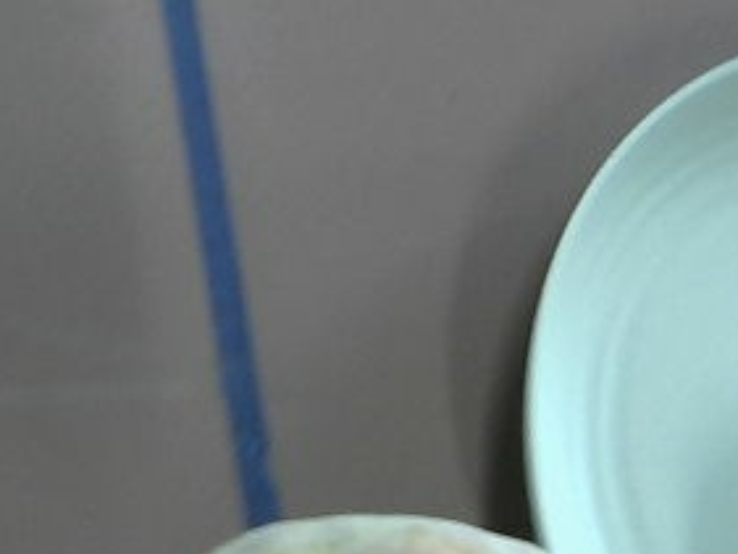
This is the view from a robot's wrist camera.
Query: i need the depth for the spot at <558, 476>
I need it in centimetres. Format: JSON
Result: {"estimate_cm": 32.0}
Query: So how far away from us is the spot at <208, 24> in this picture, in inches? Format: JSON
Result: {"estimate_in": 13.6}
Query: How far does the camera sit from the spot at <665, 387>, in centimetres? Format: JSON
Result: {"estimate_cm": 35.1}
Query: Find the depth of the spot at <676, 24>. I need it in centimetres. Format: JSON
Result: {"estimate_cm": 38.3}
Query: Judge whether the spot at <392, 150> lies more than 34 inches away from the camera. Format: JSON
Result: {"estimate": false}
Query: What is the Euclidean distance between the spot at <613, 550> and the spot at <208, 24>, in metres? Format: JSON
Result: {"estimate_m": 0.181}
